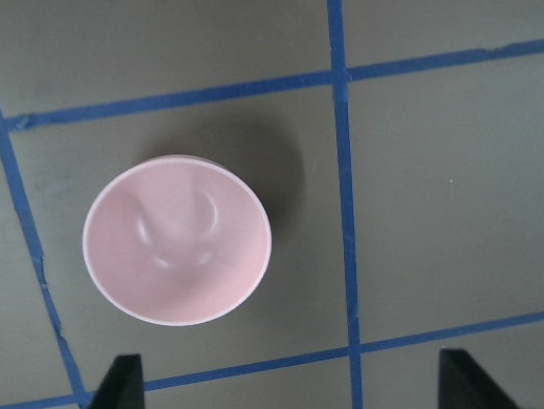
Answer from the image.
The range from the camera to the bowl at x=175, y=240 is 14 in.
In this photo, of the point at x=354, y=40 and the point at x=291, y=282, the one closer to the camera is the point at x=354, y=40.
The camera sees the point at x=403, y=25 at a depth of 13 in.
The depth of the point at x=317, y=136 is 14 in.
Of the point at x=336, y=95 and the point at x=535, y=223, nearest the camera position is the point at x=336, y=95.
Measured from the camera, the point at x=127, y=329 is 15 in away.
